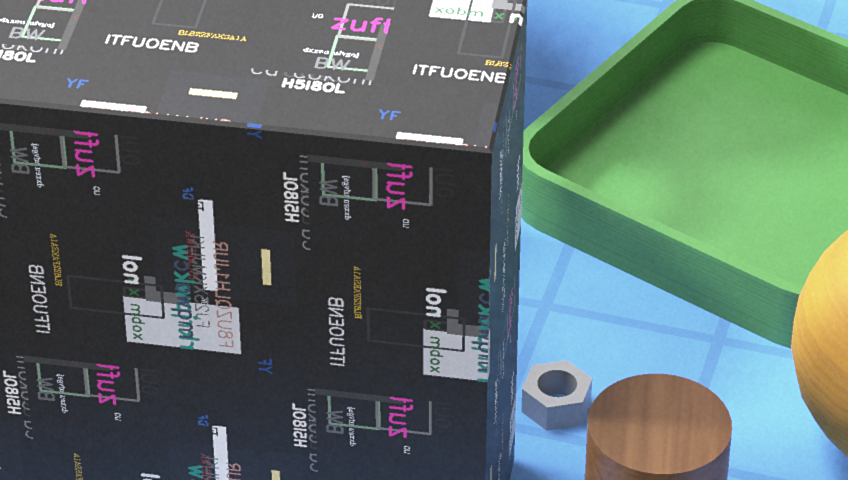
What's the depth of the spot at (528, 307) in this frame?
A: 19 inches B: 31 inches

B

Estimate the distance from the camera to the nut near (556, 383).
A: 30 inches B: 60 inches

A

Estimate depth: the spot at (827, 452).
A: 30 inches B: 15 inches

A

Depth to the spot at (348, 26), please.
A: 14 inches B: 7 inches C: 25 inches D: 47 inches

C

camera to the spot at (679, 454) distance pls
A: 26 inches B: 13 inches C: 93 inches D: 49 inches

A

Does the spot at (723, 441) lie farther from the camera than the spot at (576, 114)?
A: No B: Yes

A

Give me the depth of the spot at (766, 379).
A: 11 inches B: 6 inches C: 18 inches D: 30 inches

D

